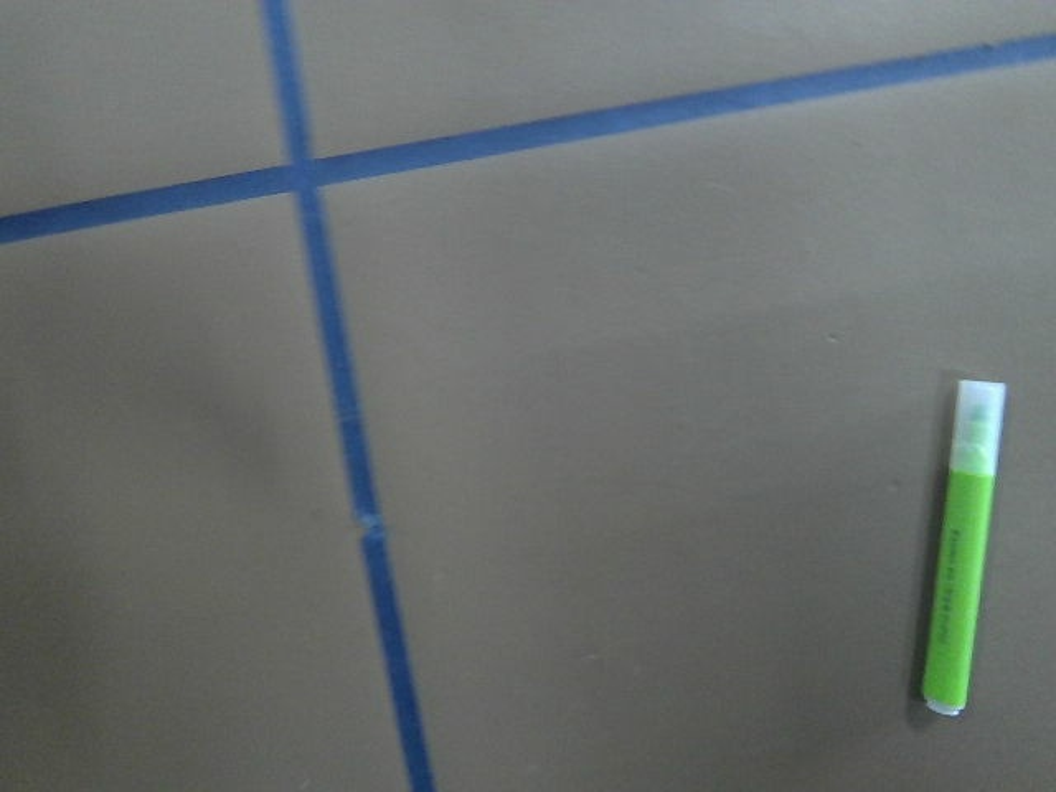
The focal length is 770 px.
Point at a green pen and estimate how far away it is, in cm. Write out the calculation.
Location: (980, 400)
Endpoints: (943, 713), (982, 382)
Apparent size = sqrt((982 - 943)**2 + (713 - 382)**2) = 333 px
Physical size ~ 13.7 cm
Distance from the camera = focal length * physical size / apparent size = 770 * 13.7 / 333 = 31.7 cm
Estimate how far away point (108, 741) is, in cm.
30.6
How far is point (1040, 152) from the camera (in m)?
0.299
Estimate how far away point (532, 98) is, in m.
0.291
